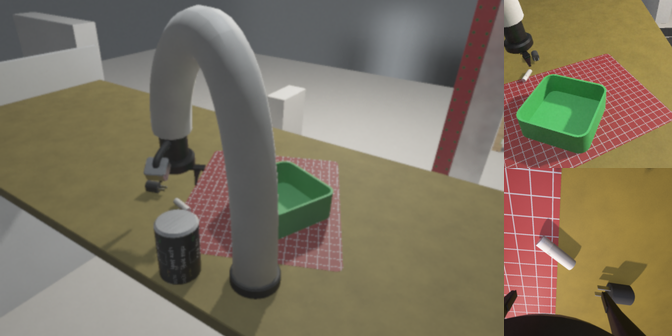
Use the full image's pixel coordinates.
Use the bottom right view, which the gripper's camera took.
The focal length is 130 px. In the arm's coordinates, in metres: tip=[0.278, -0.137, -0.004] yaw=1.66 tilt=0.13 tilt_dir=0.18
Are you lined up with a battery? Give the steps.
Battery: at (556, 252)
Where the gripper would land: (562, 262)
Error right in the picture ≈ -0.007 m
Error up in the picture ≈ 0.014 m
Picture right, in the arm's axes = (cos(yaw), sin(yaw)) = (cos(1.66), sin(1.66)) = (-0.089, 0.996)
Picture up, in the arm's axes = (-sin(yaw), cos(yaw)) = (-0.996, -0.089)
Move = error right × picture right + error up × picture up = -0.007 × (-0.089, 0.996) + 0.014 × (-0.996, -0.089) = (-0.013, -0.008) m
Goal = tip + move = (0.278, -0.137) + (-0.013, -0.008) = (0.265, -0.145) m
Length of the move = √((-0.013)² + (-0.008)²) = 0.015 m
Lined up (within 0.02 m)? 0.015 < 0.02, so yes
